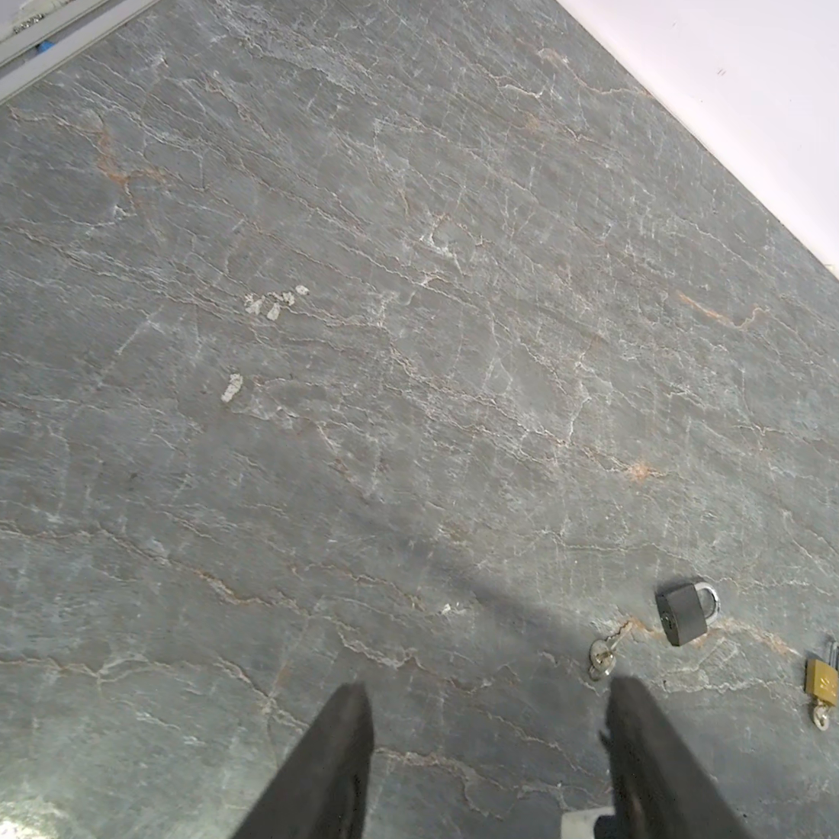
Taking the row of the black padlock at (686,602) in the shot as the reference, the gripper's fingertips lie below it.
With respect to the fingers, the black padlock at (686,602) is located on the right.
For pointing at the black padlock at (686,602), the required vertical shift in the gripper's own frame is down.
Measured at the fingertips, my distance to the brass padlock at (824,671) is 16.3 inches.
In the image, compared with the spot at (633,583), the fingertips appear lower.
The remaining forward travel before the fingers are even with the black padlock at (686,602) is 7.8 inches.
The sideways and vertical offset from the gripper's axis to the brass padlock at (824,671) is 10.4 inches to the right and 9.6 inches down.
